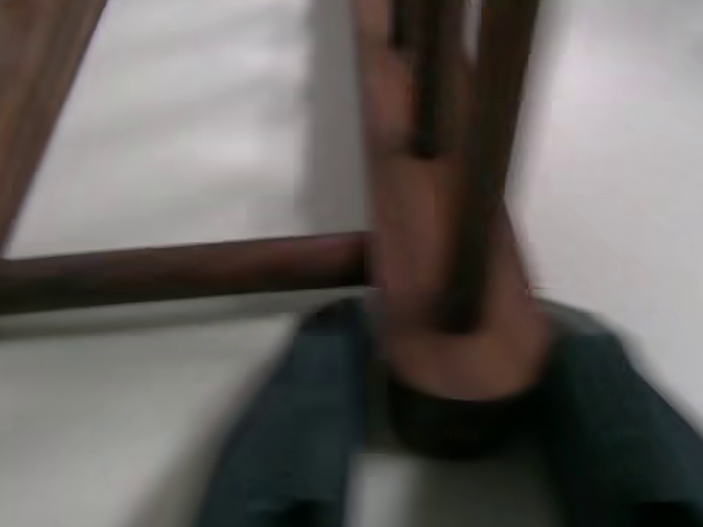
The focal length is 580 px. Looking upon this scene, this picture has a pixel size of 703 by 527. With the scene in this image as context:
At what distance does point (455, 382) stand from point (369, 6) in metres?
0.097

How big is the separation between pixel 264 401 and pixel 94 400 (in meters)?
0.042

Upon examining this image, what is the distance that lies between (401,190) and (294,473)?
0.166ft

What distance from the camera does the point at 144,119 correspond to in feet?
0.493

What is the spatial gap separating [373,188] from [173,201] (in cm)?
5.2

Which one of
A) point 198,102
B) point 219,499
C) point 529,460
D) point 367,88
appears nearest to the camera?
point 219,499

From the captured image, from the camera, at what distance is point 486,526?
80 mm

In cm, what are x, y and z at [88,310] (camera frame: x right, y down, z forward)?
(-4.9, 0.9, 11.0)

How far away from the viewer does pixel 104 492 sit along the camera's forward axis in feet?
0.280

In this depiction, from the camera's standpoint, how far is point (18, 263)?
9.7 centimetres

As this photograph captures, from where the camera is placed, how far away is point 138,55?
172 mm

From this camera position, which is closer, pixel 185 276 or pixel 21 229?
pixel 185 276

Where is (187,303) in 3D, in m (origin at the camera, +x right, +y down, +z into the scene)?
(-0.030, 0.007, 0.110)

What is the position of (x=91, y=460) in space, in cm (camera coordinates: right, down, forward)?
(-3.9, 3.0, 8.9)

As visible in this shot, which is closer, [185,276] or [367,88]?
[185,276]

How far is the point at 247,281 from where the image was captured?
9.4 centimetres

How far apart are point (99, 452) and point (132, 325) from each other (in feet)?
0.082

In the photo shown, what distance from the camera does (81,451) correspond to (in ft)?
0.296

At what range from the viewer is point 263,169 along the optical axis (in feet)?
0.437

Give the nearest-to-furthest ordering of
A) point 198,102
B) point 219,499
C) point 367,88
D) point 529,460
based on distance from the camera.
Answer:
point 219,499, point 529,460, point 367,88, point 198,102

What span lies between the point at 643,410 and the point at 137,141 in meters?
0.126

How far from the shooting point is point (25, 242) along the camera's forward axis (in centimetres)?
12.7
